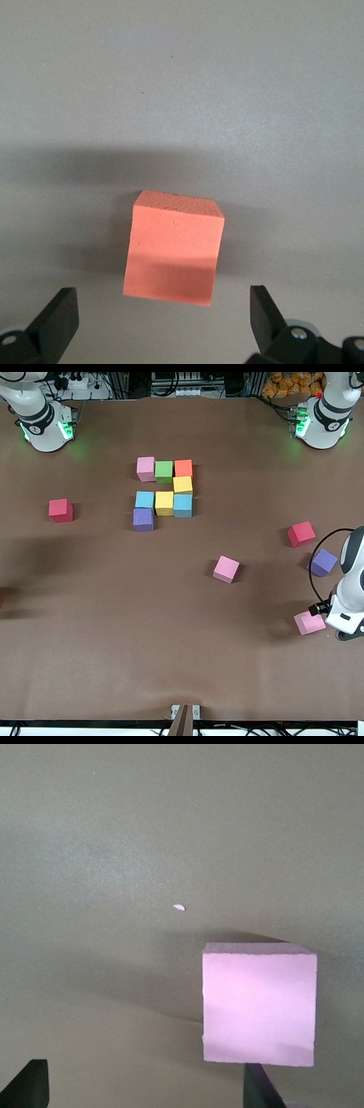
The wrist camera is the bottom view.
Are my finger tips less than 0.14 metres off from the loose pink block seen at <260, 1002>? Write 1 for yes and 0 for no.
1
